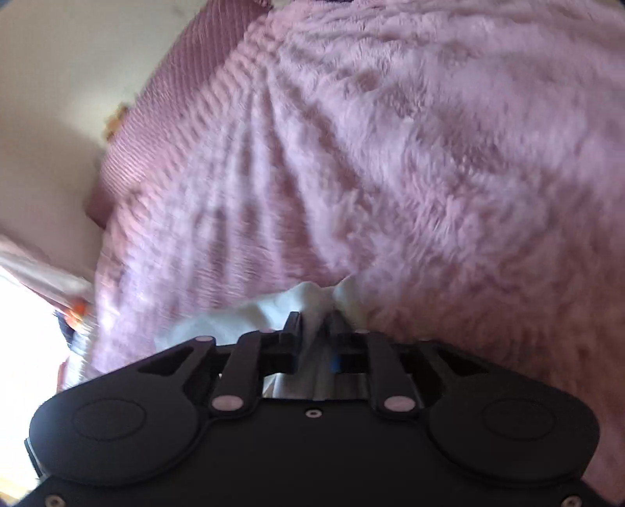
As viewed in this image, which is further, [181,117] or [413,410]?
[181,117]

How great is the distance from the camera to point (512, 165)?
0.101 metres

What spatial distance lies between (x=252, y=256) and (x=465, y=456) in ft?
0.838

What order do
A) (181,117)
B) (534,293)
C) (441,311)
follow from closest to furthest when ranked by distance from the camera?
1. (534,293)
2. (441,311)
3. (181,117)

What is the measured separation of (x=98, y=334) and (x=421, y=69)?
179.3 cm

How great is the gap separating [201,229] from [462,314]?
0.413 metres

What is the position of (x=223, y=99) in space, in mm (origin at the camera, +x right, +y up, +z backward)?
(-445, 738, -1229)

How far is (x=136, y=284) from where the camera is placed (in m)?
0.810

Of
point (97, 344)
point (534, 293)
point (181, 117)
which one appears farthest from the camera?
point (181, 117)

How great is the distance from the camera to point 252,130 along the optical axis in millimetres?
499

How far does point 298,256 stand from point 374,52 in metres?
0.247

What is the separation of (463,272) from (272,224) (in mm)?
194

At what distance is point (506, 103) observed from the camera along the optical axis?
114mm

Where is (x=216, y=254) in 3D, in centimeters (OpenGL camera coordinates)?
(-12.1, -0.6, -34.5)

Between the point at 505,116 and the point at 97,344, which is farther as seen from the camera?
the point at 97,344

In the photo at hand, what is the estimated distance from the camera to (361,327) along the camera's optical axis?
0.418ft

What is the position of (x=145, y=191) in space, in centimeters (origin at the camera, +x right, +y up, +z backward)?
(-100.8, 34.8, -149.4)

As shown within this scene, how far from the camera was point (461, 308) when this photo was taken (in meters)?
0.102

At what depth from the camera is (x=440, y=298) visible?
0.111 metres

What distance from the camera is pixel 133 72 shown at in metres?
1.507

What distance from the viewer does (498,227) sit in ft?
0.327

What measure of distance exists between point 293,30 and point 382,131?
110.4cm

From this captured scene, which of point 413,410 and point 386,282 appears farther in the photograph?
point 386,282
